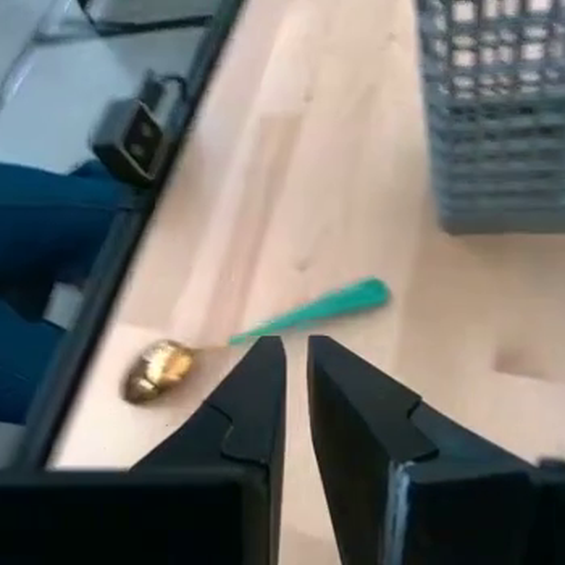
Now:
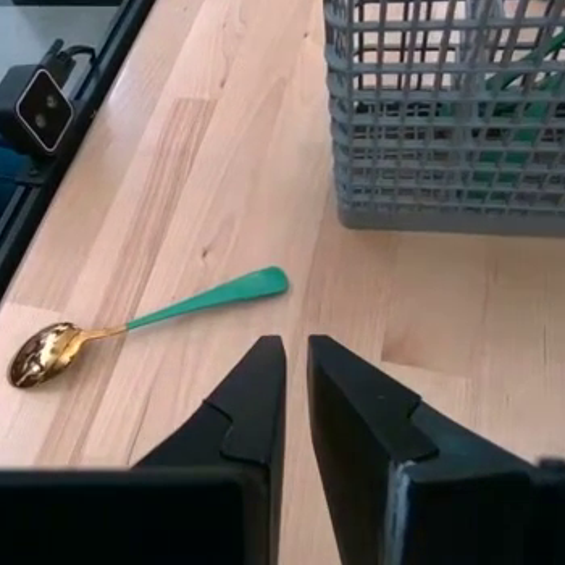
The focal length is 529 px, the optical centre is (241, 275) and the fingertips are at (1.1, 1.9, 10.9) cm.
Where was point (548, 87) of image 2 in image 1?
out of view
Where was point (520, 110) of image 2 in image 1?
out of view
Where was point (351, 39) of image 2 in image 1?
[448, 44]
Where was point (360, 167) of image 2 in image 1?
[460, 172]
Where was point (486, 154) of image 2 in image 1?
out of view
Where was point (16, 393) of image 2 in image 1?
[130, 408]
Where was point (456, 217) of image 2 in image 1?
out of view
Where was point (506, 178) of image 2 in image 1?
out of view
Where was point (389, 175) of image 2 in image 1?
[493, 178]
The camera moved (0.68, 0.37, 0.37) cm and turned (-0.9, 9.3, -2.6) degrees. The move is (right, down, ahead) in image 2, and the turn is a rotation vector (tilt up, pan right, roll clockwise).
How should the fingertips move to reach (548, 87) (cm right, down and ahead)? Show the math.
Match in image 1: out of view, so can't triangulate
Depth ≈ 21.9 cm
Right of the camera ≈ 12.9 cm
Down from the camera ≈ -7.9 cm
Offset = (right, down, depth) - fingertips = (12.9, -7.9, 21.9) - (1.1, 1.9, 10.9) = (11.8, -9.8, 11.0) cm
Is that point where the fingertips would close? no
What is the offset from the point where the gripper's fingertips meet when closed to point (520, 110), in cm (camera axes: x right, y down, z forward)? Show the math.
Match in image 1: out of view, so can't triangulate
Depth ≈ 22.8 cm
Right of the camera ≈ 12.2 cm
Down from the camera ≈ -7.2 cm
Offset = (right, down, depth) - fingertips = (12.2, -7.2, 22.8) - (1.1, 1.9, 10.9) = (11.1, -9.1, 11.9) cm
Is that point where the fingertips would close? no
